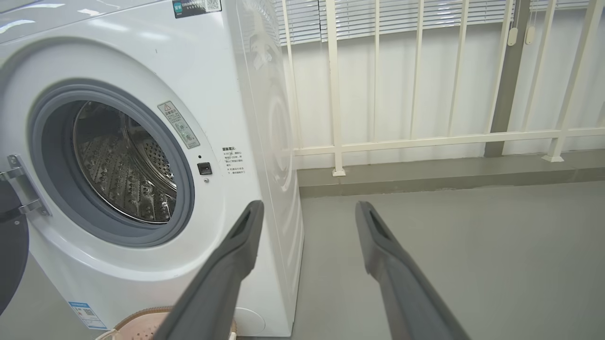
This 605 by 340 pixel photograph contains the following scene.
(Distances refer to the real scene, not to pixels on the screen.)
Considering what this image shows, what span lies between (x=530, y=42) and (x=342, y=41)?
916 millimetres

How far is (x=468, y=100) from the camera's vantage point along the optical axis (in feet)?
4.016

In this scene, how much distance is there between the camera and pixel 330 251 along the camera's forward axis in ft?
2.869

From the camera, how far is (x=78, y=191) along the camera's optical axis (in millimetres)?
513

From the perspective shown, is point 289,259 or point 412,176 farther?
point 412,176

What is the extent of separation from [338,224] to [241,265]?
98.0 centimetres

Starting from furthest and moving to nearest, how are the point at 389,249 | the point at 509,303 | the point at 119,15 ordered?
the point at 509,303 > the point at 119,15 > the point at 389,249

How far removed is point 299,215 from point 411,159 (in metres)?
0.941

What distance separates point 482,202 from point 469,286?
22.62 inches

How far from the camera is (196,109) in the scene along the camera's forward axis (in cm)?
35.1

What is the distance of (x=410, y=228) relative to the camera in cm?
95.2

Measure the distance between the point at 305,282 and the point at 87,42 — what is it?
2.442 feet

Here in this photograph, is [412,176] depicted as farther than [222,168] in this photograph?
Yes

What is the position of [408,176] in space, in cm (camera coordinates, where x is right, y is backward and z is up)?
(57.9, -124.2, 6.1)

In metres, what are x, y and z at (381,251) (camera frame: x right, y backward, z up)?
(0.028, -0.081, -0.022)

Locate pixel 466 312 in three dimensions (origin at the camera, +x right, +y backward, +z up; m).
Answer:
(0.430, -0.586, -0.322)

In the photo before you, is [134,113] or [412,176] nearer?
[134,113]

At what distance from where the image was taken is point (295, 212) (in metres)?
0.764

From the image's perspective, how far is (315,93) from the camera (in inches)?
52.15

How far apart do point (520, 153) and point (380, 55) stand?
1003 millimetres

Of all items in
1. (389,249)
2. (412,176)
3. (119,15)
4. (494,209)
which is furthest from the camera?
(412,176)

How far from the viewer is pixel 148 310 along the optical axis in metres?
0.539

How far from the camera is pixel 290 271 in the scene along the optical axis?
61.1cm
